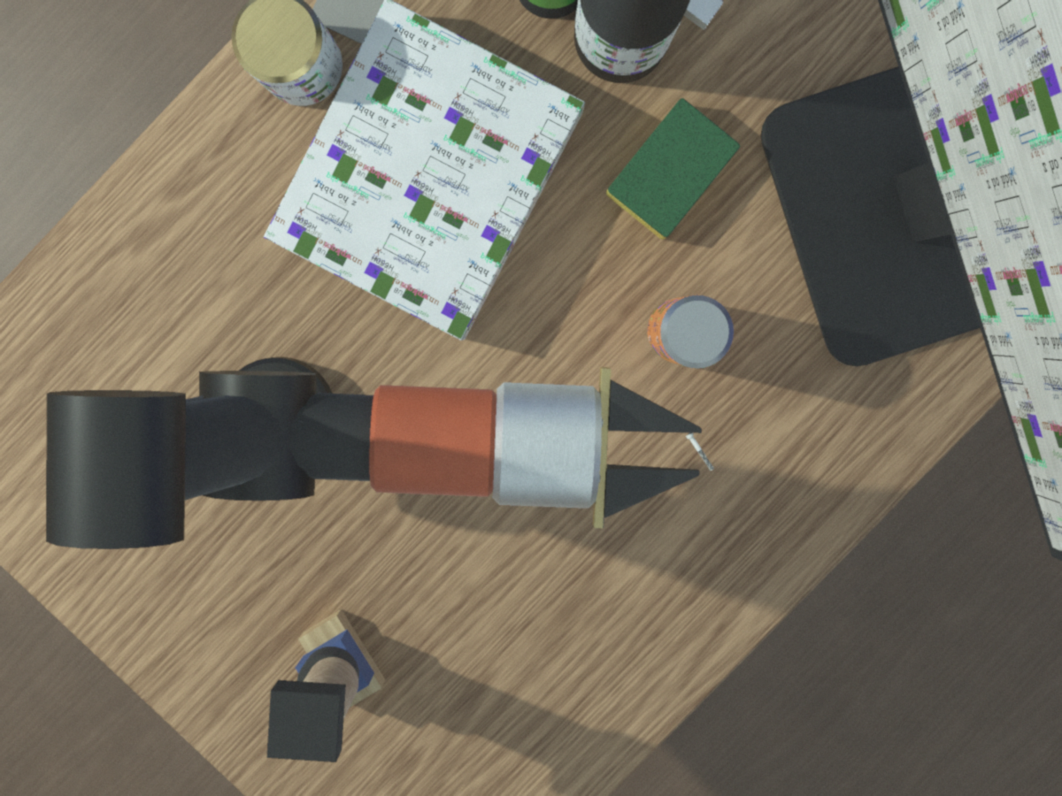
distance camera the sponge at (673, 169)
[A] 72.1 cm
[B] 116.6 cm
B
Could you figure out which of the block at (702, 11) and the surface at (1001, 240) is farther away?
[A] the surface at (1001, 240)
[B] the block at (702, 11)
B
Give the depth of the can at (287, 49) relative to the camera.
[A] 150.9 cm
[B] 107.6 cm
B
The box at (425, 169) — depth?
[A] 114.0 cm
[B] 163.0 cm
A
